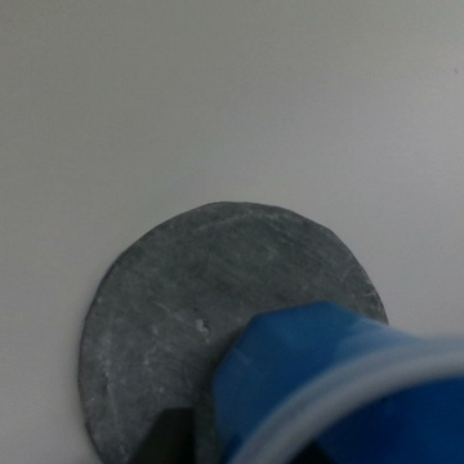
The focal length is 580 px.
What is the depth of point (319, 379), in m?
0.169
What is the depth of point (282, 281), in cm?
18.0
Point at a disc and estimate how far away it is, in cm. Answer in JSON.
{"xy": [192, 297], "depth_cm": 17.5}
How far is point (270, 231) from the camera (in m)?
0.178
